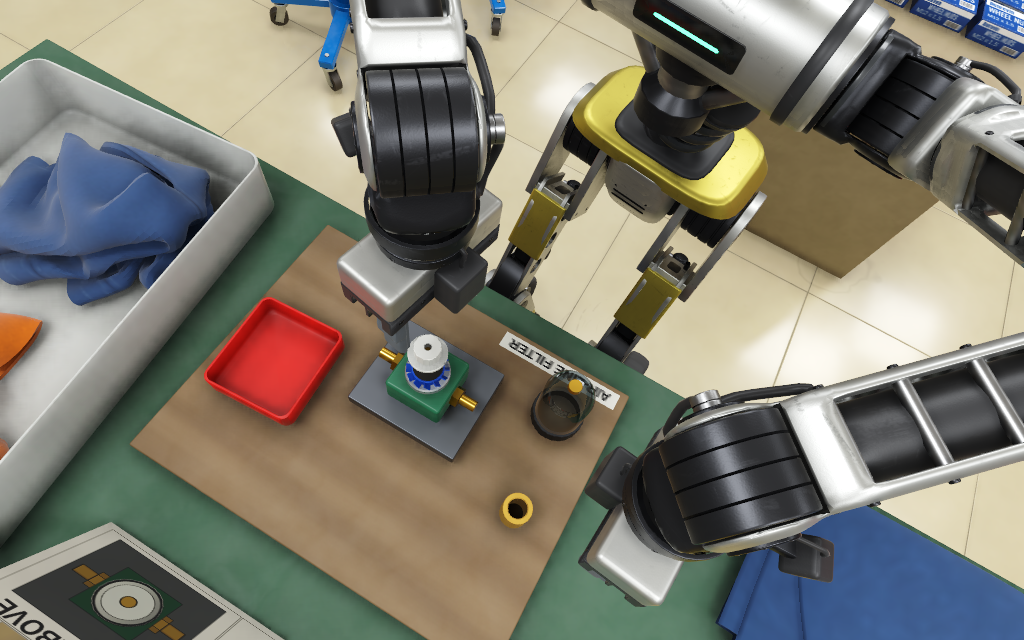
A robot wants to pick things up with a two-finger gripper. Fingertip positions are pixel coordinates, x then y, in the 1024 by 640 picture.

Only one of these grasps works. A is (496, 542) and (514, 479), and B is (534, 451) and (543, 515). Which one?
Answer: A

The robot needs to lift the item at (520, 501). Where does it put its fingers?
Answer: [[505, 484], [507, 543]]

